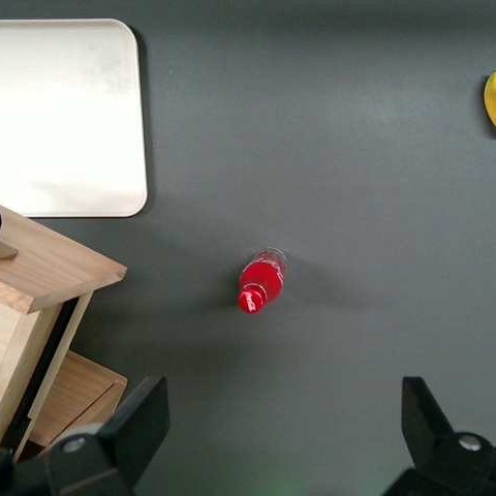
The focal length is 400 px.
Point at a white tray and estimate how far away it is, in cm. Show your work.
Position in the image: (58, 145)
Endpoints: (58, 21), (58, 216)
Size in the image = 216 − 21 = 195 px
Actual size ≈ 27.4 cm
Depth = focal length × actual size ÷ size in the image = 400 × 27.4 ÷ 195 = 56.2 cm
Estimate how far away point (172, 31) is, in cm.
55.0
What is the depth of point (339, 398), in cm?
63.3
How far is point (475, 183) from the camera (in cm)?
57.5
